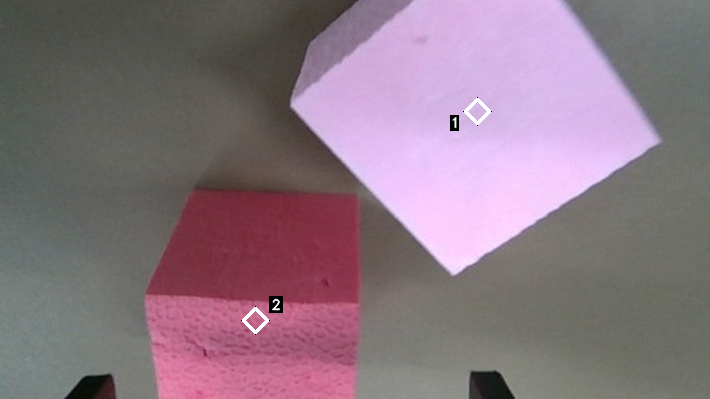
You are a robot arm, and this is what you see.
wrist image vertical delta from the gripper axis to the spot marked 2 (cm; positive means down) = -1.7
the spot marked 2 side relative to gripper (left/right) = left
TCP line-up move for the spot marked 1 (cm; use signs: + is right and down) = (4.3, -7.5)
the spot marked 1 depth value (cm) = 13.5
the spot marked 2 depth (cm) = 16.4
